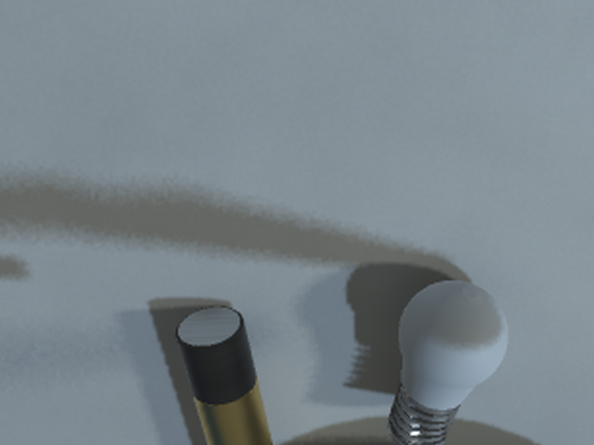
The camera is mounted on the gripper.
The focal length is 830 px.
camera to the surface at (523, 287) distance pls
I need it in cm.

about 17.2cm

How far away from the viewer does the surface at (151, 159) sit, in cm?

about 16.6cm

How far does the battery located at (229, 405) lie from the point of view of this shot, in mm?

about 179mm

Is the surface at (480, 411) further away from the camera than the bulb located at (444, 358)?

yes

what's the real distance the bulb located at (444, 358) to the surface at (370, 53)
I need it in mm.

about 58mm

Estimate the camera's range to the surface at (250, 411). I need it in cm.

about 18.3cm

